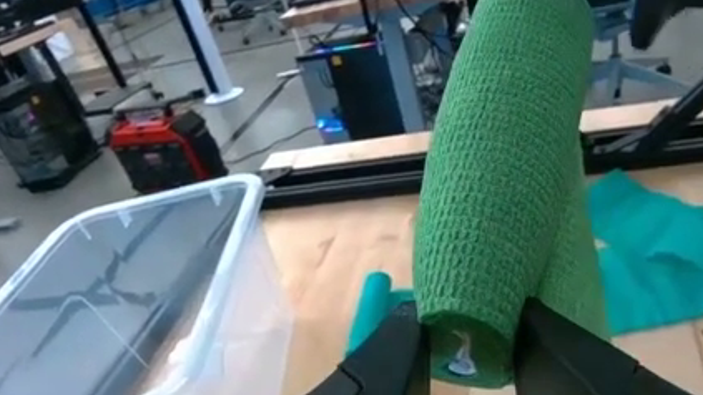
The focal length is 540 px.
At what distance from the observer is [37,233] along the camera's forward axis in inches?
118.33

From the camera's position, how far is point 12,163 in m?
3.54

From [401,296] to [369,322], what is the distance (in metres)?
0.06

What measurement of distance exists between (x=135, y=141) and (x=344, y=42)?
1116mm

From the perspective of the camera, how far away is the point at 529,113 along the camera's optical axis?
11.7 centimetres

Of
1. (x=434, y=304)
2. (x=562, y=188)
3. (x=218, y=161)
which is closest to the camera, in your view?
(x=434, y=304)

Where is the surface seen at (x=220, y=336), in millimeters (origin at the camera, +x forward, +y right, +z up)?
(367, -86, -93)

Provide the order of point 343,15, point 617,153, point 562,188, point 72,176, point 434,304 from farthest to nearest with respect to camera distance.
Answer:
point 72,176, point 343,15, point 617,153, point 562,188, point 434,304

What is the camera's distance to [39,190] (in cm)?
358.8

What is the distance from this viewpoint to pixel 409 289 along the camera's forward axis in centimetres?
53.0

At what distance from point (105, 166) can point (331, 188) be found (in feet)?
10.70

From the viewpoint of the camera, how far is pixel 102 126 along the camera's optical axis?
398.8cm

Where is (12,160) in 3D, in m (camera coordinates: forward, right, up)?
(3.535, -2.021, 0.216)

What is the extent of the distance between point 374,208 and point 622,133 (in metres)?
0.32

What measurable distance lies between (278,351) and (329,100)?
2.19 metres

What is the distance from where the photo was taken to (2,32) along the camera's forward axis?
3.55 metres

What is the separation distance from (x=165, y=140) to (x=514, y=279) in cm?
270.2

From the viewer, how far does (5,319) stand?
418 mm

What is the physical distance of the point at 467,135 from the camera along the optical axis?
0.12 meters

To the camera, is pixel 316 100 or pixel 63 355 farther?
pixel 316 100

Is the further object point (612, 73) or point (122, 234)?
point (612, 73)

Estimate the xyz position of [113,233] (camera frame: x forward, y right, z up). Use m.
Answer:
(0.516, -0.212, -0.033)

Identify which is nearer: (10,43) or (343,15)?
(343,15)
